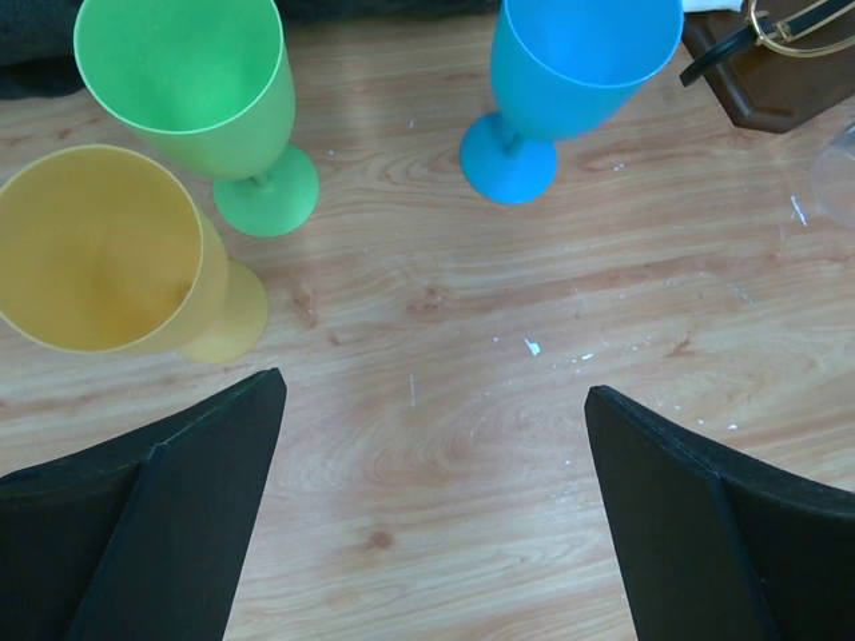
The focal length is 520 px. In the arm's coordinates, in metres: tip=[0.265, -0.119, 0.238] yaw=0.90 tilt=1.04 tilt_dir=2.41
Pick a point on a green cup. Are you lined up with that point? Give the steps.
Green cup: pixel (194, 72)
Where the gripper would land if lowered straight down: (404, 404)
Error right in the picture ~ -0.125 m
Error up in the picture ~ 0.173 m
Picture right, in the arm's axes = (cos(yaw), sin(yaw)) = (cos(0.90), sin(0.90)) = (0.622, 0.783)
Picture up, in the arm's axes = (-sin(yaw), cos(yaw)) = (-0.783, 0.622)
Move = error right * picture right + error up * picture up = -0.125 * (0.622, 0.783) + 0.173 * (-0.783, 0.622) = (-0.213, 0.010) m
New position = tip + move = (0.265, -0.119) + (-0.213, 0.010) = (0.052, -0.109) m
Length of the move = sqrt((-0.213)**2 + 0.010**2) = 0.213 m
Lined up (within 0.02 m)? 0.213 >= 0.02, so no
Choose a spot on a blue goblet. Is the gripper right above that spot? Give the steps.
Blue goblet: pixel (571, 60)
Where the gripper would land if lowered straight down: (404, 404)
Error right in the picture ~ 0.089 m
Error up in the picture ~ 0.205 m
Picture right, in the arm's axes = (cos(yaw), sin(yaw)) = (cos(0.90), sin(0.90)) = (0.622, 0.783)
Picture up, in the arm's axes = (-sin(yaw), cos(yaw)) = (-0.783, 0.622)
Move = error right * picture right + error up * picture up = 0.089 * (0.622, 0.783) + 0.205 * (-0.783, 0.622) = (-0.105, 0.197) m
New position = tip + move = (0.265, -0.119) + (-0.105, 0.197) = (0.160, 0.078) m
Length of the move = sqrt((-0.105)**2 + 0.197**2) = 0.223 m
Lined up (within 0.02 m)? 0.223 >= 0.02, so no
